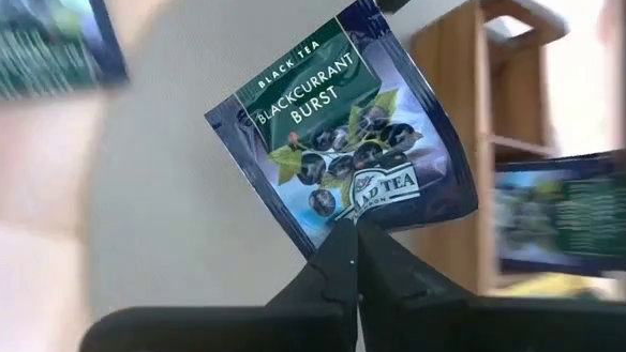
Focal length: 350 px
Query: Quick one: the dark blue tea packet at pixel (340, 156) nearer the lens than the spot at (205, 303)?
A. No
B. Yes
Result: B
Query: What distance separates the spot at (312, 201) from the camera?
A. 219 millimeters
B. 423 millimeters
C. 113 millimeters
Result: C
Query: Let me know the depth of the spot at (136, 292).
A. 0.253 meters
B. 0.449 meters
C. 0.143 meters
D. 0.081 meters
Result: C
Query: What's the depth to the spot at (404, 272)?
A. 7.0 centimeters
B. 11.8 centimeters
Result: A
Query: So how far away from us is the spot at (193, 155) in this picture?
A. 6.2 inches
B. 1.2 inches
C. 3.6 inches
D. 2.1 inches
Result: A
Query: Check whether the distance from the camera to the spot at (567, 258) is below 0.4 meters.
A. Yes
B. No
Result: A
